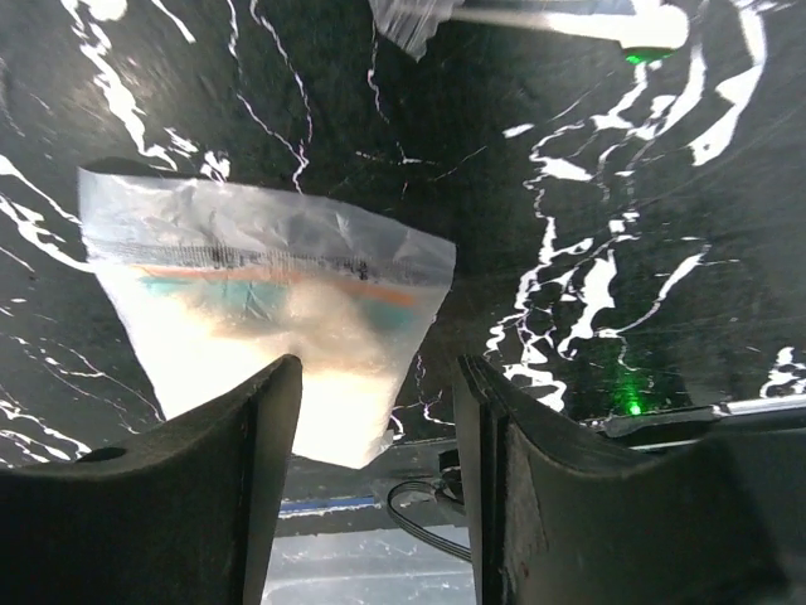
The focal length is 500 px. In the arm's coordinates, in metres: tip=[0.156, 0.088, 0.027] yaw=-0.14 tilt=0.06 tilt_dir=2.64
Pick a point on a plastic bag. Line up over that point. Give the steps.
Plastic bag: at (224, 277)
Going straight down, the gripper lands at: (377, 351)
Gap right in the picture ≈ -0.042 m
Gap up in the picture ≈ 0.026 m
Picture right, in the arm's axes = (cos(yaw), sin(yaw)) = (cos(-0.14), sin(-0.14)) = (0.990, -0.140)
Picture up, in the arm's axes = (-sin(yaw), cos(yaw)) = (0.140, 0.990)
Move = gap right × picture right + gap up × picture up = -0.042 × (0.990, -0.140) + 0.026 × (0.140, 0.990) = (-0.038, 0.032) m
New position = tip + move = (0.156, 0.088) + (-0.038, 0.032) = (0.118, 0.120) m
Length of the move = √((-0.038)² + 0.032²) = 0.050 m
Lined up already (within 0.02 m)? 0.050 ≥ 0.02, so no
